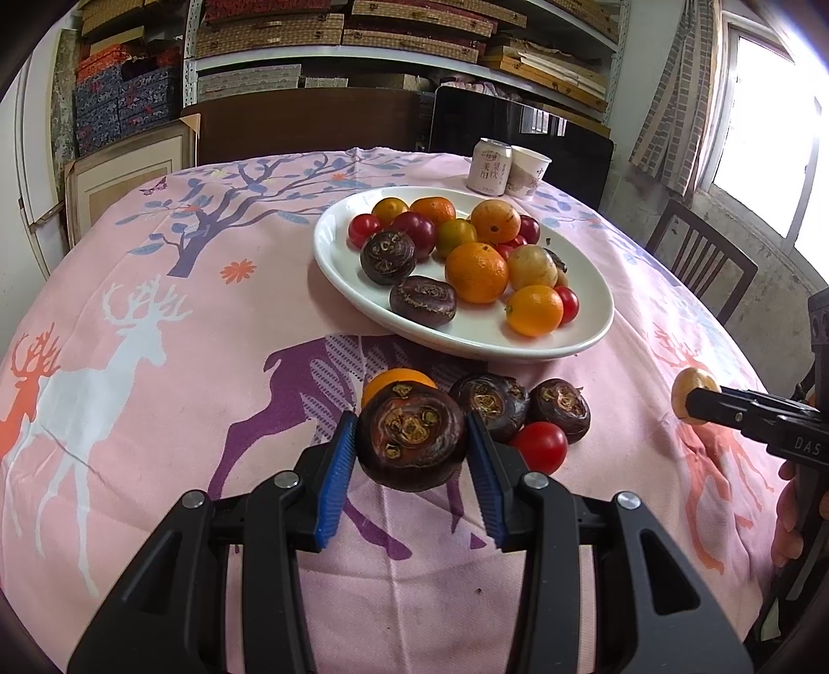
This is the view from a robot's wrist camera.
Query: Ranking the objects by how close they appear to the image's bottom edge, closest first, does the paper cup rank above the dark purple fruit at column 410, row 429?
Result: no
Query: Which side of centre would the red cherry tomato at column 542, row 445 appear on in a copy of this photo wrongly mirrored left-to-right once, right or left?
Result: left
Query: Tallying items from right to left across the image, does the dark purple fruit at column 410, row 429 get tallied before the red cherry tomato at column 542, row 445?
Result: no
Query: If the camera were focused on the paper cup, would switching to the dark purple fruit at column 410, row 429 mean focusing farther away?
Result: no
